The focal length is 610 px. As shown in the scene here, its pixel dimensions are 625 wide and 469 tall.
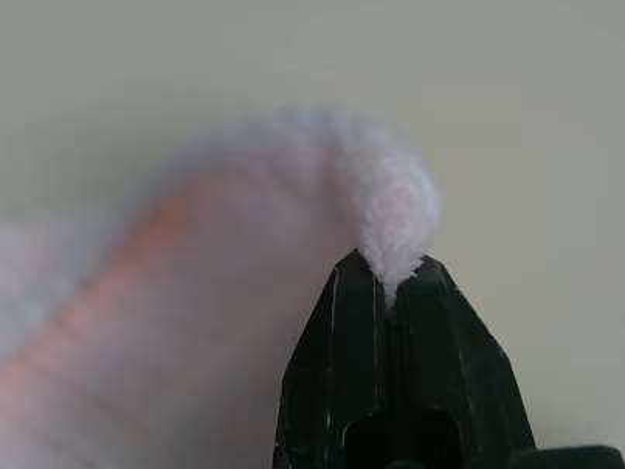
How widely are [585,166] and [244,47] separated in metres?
0.11

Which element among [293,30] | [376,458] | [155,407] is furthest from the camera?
[293,30]

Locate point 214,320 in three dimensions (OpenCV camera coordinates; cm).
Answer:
(-2.3, 2.0, 14.2)

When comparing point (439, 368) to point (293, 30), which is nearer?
point (439, 368)

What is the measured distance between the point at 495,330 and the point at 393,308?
51 mm

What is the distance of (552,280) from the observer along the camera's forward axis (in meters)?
0.15

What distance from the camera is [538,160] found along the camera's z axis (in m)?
0.17

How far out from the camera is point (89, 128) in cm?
17.6

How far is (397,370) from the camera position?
0.10 metres

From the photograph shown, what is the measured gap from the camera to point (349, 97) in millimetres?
179

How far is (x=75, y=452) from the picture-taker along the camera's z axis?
140 millimetres

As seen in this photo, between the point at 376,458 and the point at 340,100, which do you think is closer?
the point at 376,458

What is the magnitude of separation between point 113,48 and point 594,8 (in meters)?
0.15

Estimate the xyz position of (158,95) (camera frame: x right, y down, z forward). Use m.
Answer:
(-0.045, -0.041, 0.180)

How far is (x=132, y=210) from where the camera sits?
148 millimetres

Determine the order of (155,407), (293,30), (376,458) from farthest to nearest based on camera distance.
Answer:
(293,30)
(155,407)
(376,458)

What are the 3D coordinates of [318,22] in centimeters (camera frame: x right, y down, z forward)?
(0.2, -6.7, 19.1)

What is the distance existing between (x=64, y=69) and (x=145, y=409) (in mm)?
108

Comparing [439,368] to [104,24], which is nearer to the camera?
[439,368]

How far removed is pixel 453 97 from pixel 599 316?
0.07 metres

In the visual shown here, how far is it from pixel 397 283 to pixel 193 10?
126 mm

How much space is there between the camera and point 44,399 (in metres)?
0.14

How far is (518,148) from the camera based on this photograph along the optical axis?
17.1cm
